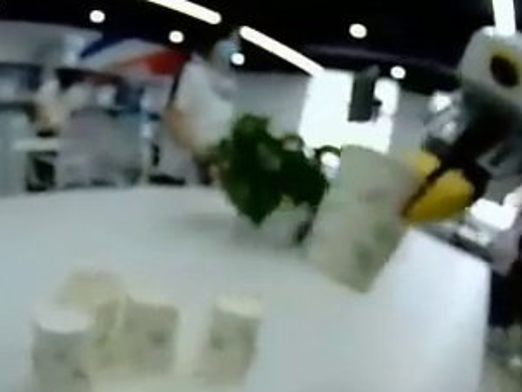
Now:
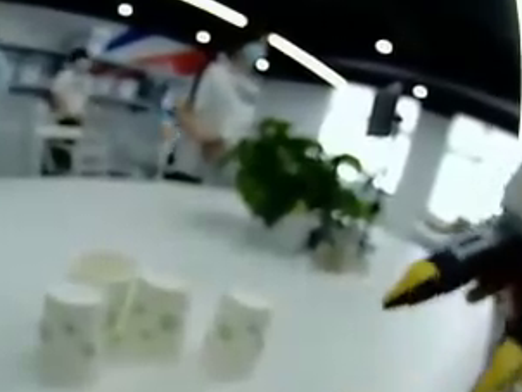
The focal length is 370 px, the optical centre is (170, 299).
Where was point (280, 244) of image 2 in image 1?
[269, 241]
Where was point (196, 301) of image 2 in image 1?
[184, 313]
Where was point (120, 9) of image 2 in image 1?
[91, 16]
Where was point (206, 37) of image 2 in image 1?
[179, 36]
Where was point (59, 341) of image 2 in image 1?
[50, 368]
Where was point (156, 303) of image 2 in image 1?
[144, 320]
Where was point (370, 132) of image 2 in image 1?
[351, 118]
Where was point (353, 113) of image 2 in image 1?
[332, 100]
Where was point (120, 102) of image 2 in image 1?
[98, 109]
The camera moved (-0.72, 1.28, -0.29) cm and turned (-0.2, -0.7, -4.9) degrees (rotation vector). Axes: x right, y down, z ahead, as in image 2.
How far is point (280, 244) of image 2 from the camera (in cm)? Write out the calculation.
In image 1: (269, 241)
Lens distortion: small
Corrected for the turn = (269, 241) rotated by (0.2, 0.7, 4.9) degrees = (279, 248)
Disparity in y = 248 - 244 = 4 px, too small to triangulate
Depth ≈ 88.3 cm
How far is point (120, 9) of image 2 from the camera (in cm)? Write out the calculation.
In image 1: (91, 16)
Lens distortion: too large to triangulate
Depth ≈ 403.4 cm
